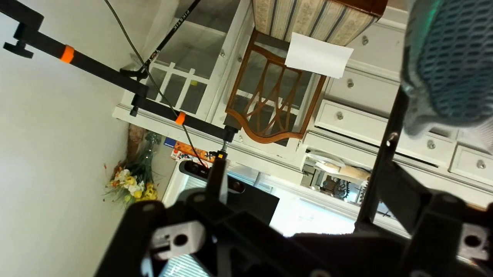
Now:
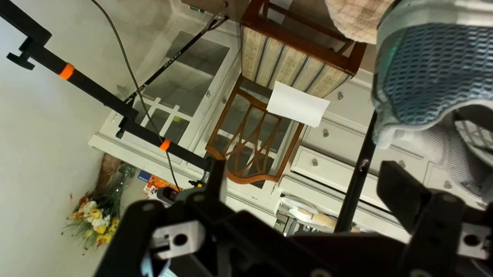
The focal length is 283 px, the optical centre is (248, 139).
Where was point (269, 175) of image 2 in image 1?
[292, 132]
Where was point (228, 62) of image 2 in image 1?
[240, 16]
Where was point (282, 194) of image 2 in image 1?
[307, 150]
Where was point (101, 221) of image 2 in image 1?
[137, 187]
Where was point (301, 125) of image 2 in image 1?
[323, 78]
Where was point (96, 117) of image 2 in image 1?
[115, 89]
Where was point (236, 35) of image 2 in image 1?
out of view
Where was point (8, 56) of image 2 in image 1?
[5, 46]
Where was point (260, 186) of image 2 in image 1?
[284, 144]
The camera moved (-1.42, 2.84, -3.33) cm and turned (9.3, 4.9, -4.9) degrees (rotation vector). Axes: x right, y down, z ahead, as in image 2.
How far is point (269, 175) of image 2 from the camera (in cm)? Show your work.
In image 1: (292, 132)
Lens distortion: small
Corrected for the turn = (292, 132) rotated by (-9.3, -4.9, 4.9) degrees = (266, 181)
Disparity in y = 181 - 175 = 6 px, too small to triangulate
Depth ≈ 147.9 cm
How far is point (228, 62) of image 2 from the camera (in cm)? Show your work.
In image 1: (240, 16)
Lens distortion: small
Corrected for the turn = (240, 16) rotated by (-9.3, -4.9, 4.9) degrees = (225, 66)
Disparity in y = 66 - 62 = 4 px, too small to triangulate
Depth ≈ 177.2 cm
